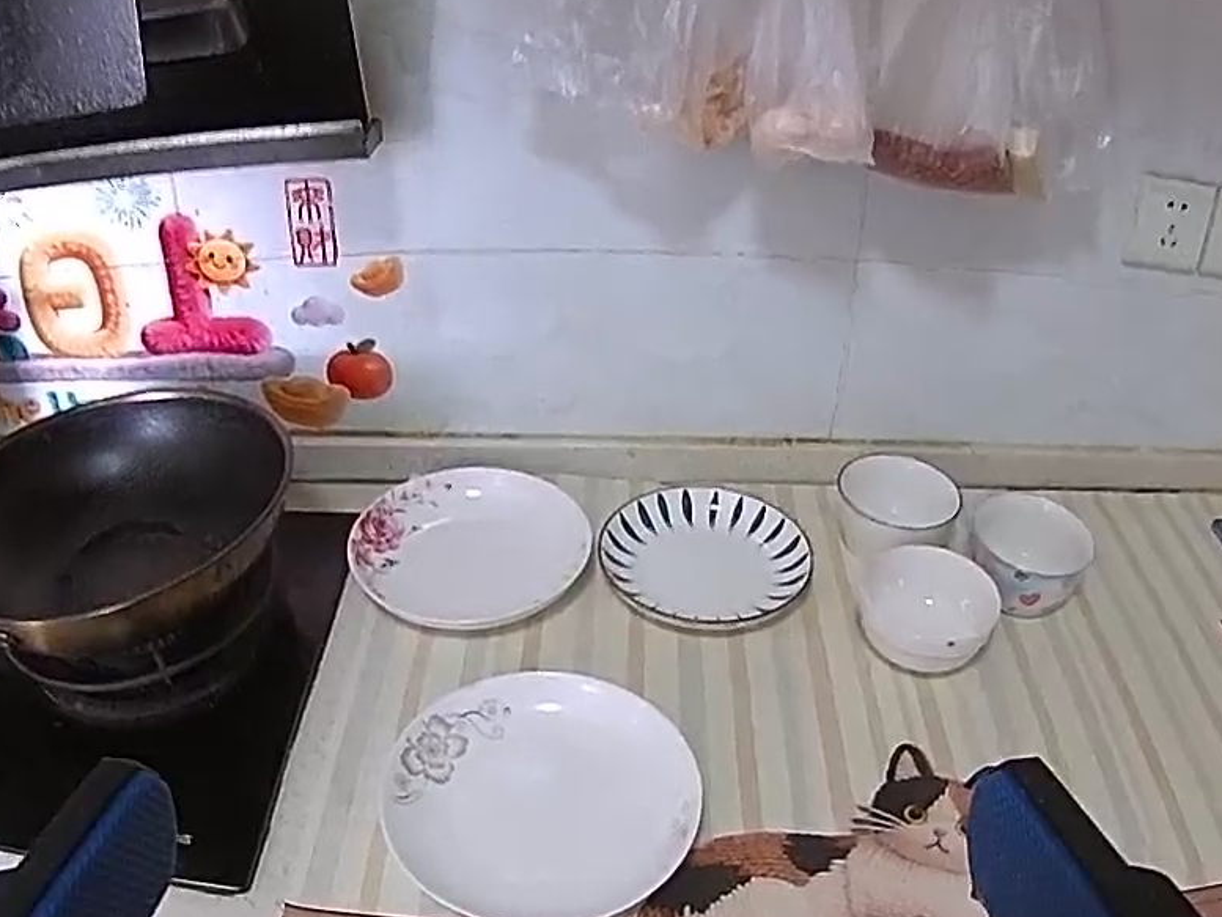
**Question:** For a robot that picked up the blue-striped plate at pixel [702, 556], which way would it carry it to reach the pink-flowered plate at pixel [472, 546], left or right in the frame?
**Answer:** left

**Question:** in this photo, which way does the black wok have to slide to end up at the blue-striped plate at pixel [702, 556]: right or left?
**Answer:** right

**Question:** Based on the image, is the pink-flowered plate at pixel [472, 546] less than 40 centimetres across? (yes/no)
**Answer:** yes

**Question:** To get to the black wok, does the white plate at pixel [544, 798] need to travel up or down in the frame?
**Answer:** up

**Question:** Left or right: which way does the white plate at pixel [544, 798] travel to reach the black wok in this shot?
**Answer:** left

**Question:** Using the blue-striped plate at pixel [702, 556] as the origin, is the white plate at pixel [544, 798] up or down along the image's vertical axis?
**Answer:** down

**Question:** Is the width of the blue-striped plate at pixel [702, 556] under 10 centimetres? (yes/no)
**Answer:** no

